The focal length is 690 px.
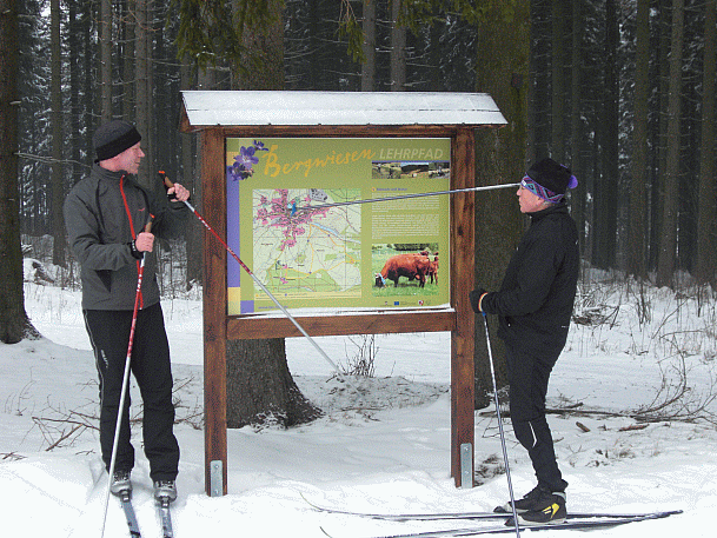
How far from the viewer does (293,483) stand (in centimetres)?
417

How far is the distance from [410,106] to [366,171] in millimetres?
469

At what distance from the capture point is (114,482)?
3832 millimetres

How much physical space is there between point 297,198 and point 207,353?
1064mm

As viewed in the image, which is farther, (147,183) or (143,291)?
(147,183)

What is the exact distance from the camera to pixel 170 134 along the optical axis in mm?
33428

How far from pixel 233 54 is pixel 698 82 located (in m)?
22.9

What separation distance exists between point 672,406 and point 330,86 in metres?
24.7

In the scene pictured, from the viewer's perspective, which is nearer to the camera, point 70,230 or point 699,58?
point 70,230

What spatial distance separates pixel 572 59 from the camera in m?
22.2

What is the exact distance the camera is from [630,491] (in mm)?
4221

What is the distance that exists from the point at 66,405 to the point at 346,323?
3.23 m

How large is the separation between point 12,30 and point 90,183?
5.08m

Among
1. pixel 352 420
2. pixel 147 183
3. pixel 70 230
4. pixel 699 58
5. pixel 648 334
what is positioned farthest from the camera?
pixel 699 58

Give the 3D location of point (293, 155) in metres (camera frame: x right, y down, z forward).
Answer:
(-0.39, -0.68, 4.17)

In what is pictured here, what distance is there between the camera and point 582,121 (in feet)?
87.7

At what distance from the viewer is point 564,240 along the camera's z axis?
3752mm

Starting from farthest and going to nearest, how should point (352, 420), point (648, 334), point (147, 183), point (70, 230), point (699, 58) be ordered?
point (699, 58)
point (147, 183)
point (648, 334)
point (352, 420)
point (70, 230)

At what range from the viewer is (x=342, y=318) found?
4246 millimetres

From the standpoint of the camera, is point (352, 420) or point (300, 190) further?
point (352, 420)

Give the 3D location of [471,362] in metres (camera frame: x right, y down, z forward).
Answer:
(0.72, 0.59, 4.43)

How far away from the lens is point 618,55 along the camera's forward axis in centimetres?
2461

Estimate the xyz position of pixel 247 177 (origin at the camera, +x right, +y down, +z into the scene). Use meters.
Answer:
(-0.66, -0.54, 4.11)
